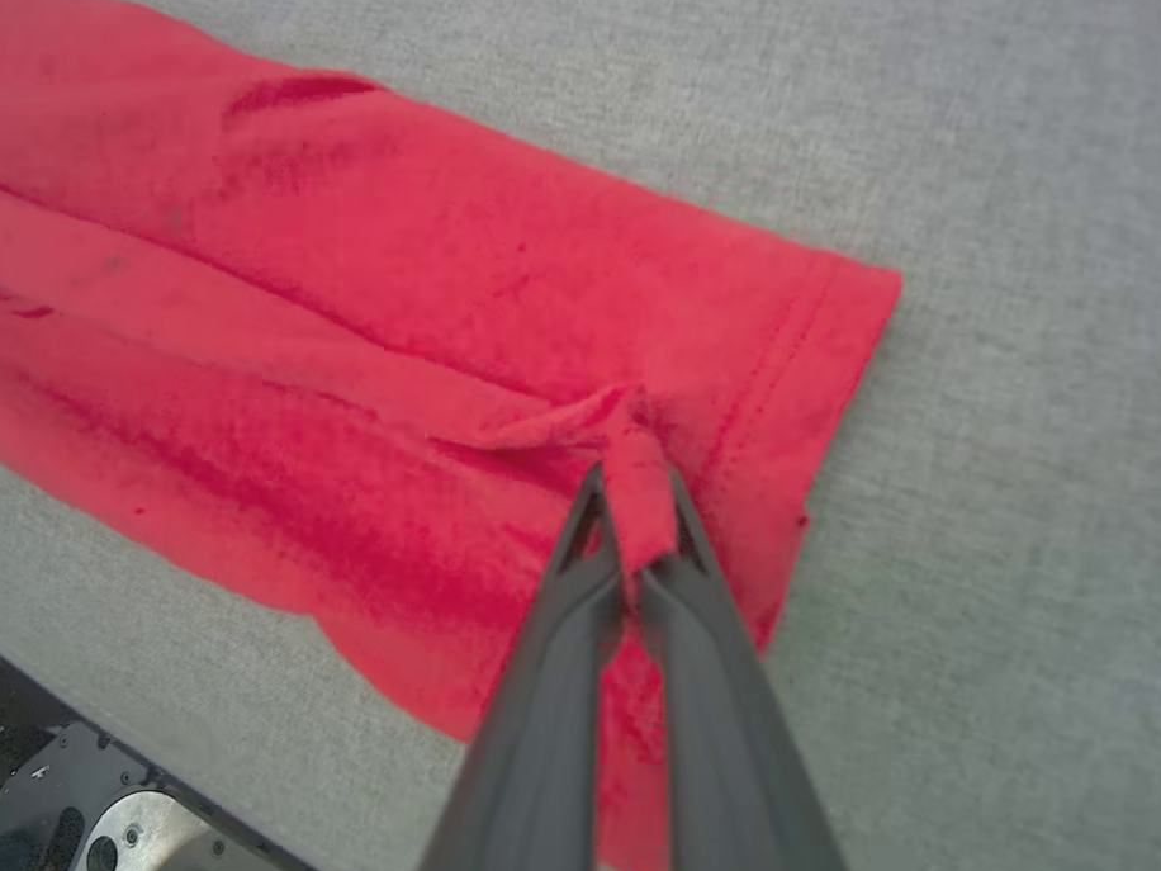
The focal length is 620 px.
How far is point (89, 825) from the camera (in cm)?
38.9
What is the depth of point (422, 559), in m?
0.14
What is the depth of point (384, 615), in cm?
13.8
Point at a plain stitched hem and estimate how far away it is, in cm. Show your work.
Location: (824, 375)
Edges: (731, 421), (823, 456)
Span in pixels = √((823 - 731)² + (456 - 421)²) = 98 px
True span ≈ 2.0 cm
Depth = focal length × true span / span in pixels = 620 × 2.0 / 98 = 12.7 cm
